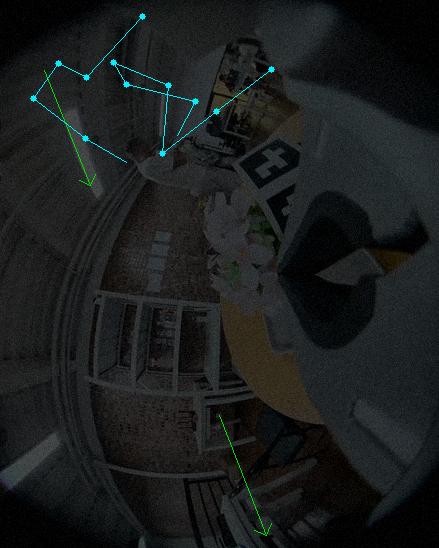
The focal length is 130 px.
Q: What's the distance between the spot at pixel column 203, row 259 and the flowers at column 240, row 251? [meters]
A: It's about 2.24 meters.
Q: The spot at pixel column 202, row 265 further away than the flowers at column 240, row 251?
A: Yes
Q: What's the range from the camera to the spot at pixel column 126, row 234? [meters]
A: It's roughly 2.13 meters from the lens.
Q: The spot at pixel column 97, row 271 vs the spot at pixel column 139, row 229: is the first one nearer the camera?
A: Yes
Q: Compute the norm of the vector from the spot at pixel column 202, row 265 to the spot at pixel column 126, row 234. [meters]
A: 1.62 meters
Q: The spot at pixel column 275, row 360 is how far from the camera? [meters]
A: Its depth is about 0.28 meters.
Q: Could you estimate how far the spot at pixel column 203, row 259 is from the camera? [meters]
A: Around 2.36 meters.
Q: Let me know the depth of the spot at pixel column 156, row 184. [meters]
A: It's about 2.84 meters away.
